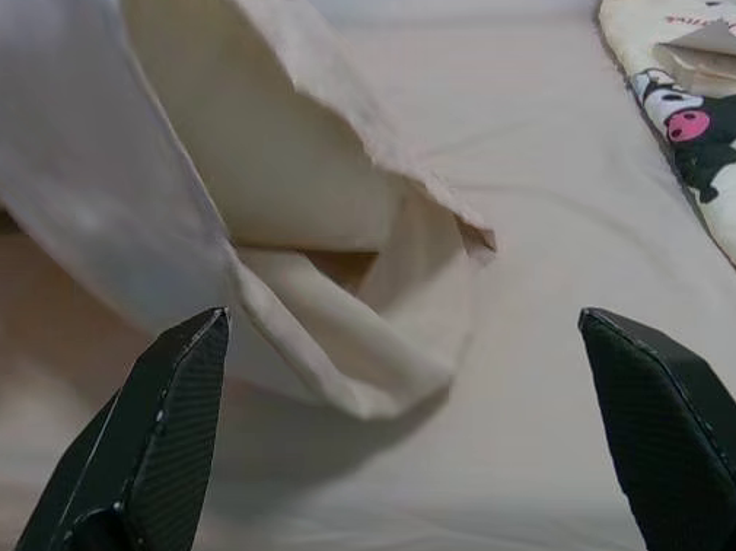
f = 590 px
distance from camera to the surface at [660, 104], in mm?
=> 617 mm, roughly.
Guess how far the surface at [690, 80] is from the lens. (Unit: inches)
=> The depth is 25.2 in.
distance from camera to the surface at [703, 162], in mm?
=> About 535 mm from the camera.
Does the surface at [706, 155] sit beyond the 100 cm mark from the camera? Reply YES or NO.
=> NO
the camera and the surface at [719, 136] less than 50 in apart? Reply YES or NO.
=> YES
